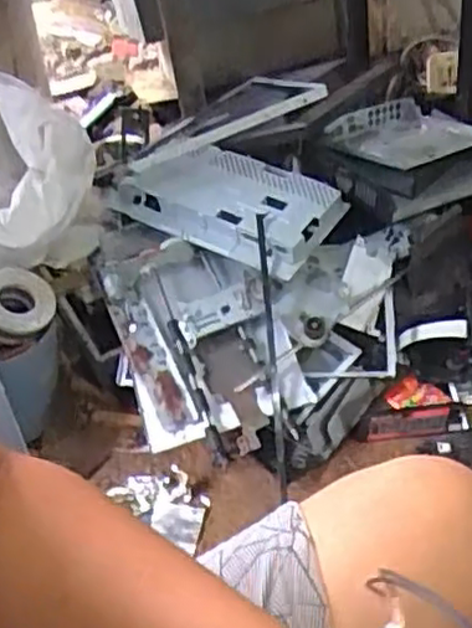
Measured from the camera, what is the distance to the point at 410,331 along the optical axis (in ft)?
3.585

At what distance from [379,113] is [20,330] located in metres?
0.647

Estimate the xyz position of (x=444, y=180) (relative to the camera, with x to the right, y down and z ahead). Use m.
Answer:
(0.306, -0.196, 1.155)

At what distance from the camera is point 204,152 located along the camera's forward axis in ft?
3.818

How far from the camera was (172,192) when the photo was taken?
1144 mm

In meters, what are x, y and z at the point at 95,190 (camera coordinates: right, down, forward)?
(-0.223, -0.197, 1.296)

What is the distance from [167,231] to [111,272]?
9.9cm

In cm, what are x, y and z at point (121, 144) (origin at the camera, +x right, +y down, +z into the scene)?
(-22.9, -34.1, 163.5)

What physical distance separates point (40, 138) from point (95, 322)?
0.932ft

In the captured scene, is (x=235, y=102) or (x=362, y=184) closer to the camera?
(x=362, y=184)

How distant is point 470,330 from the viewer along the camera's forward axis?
1.077 meters

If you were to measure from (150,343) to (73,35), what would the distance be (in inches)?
58.33

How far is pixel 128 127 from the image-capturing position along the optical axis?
1.601m

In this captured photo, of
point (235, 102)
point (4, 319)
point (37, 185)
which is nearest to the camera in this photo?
point (4, 319)

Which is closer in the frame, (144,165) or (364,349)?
(364,349)

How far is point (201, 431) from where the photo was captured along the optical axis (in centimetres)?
100.1

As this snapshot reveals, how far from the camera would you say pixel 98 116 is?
1.773m

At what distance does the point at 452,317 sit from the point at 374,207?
0.187 m

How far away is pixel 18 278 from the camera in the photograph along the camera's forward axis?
1.067 m

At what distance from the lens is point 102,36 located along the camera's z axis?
7.148 feet

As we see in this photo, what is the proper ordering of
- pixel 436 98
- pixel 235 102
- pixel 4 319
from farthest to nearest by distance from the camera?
pixel 235 102
pixel 436 98
pixel 4 319

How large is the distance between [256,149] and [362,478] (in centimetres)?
81.3
